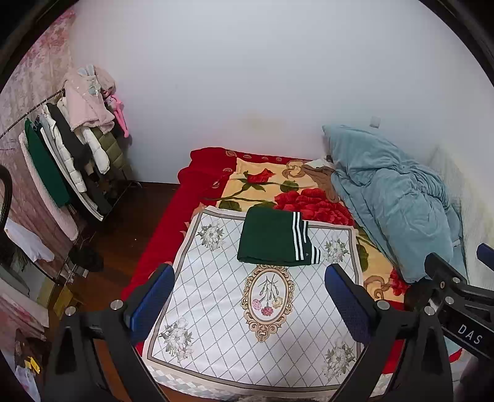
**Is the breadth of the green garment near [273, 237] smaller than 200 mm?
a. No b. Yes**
a.

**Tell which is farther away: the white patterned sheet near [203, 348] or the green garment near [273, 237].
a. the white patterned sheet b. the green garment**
b.

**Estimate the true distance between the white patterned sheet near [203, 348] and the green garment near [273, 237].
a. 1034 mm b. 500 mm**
b.

